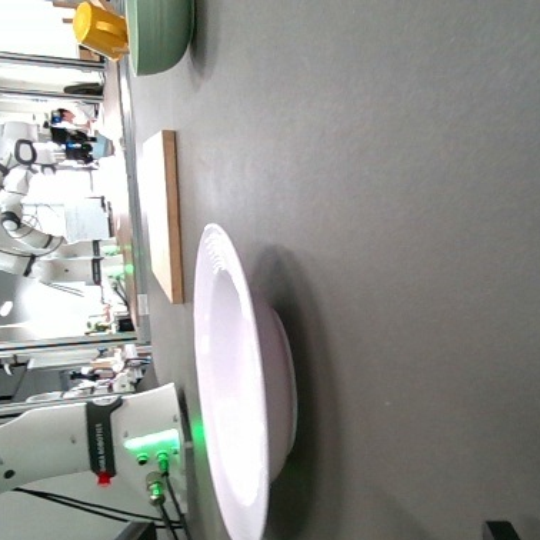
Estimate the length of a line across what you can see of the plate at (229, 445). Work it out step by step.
True size ≈ 16.3 cm
Opposite edges: (234, 245), (261, 538)
Size in pixels = sqrt((261 - 234)^2 + (538 - 245)^2) = 294 px
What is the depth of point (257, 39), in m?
0.352
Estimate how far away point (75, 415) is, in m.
0.845
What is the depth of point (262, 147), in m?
0.362
